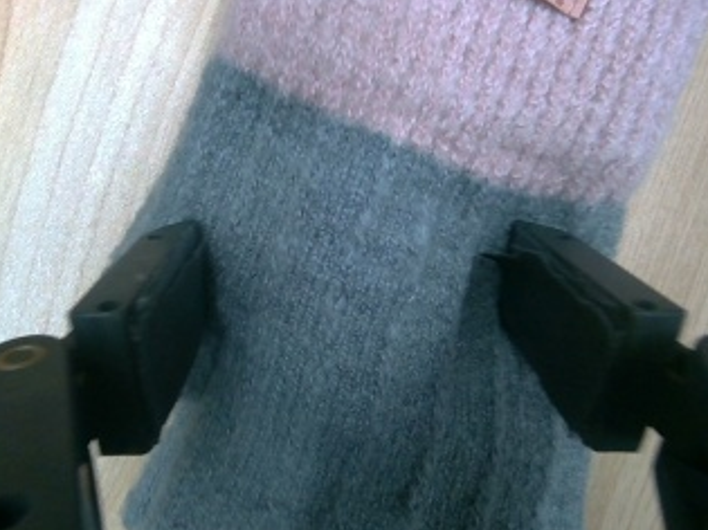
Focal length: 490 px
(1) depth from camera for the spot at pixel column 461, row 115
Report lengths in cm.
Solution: 9.3 centimeters
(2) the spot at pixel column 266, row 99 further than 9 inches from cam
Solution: no
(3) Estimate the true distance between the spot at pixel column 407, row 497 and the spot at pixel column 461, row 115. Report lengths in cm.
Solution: 7.4 centimeters
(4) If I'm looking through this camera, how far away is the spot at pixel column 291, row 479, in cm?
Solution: 9.4 centimeters
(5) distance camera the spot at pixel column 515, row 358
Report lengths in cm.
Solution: 9.8 centimeters
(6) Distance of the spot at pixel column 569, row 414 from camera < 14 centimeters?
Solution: yes
